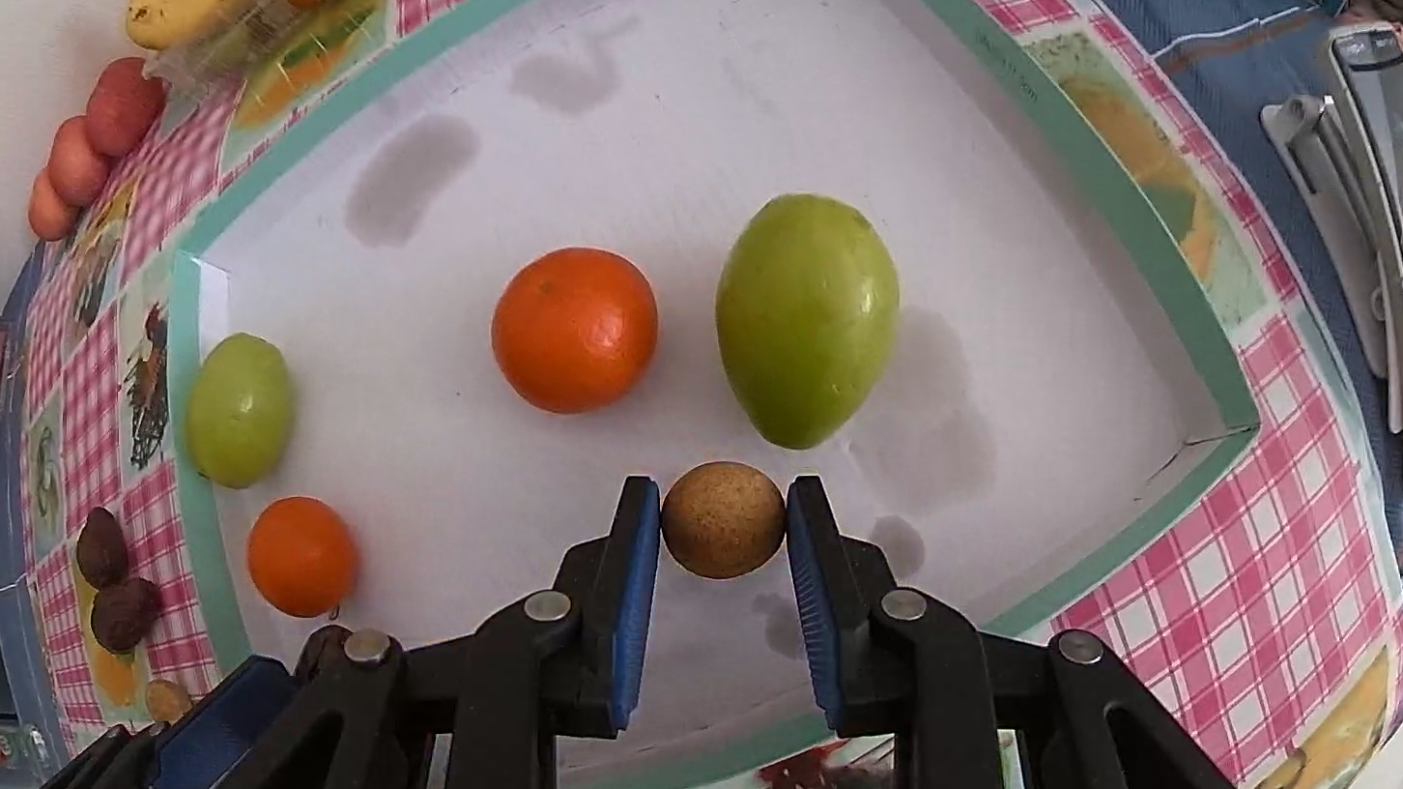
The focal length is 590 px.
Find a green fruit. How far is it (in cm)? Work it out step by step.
Location: (807, 304)
Opposite edges: (786, 446), (822, 197)
Span in pixels = √((822 − 786)² + (446 − 197)²) = 252 px
Physical span ≈ 5.2 cm
Distance = focal length × physical span ÷ span in pixels = 590 × 5.2 ÷ 252 = 12.2 cm
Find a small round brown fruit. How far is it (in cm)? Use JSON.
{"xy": [721, 517], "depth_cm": 11.3}
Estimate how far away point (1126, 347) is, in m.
0.131
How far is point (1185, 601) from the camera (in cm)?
11.0
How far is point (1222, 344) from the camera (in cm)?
10.2
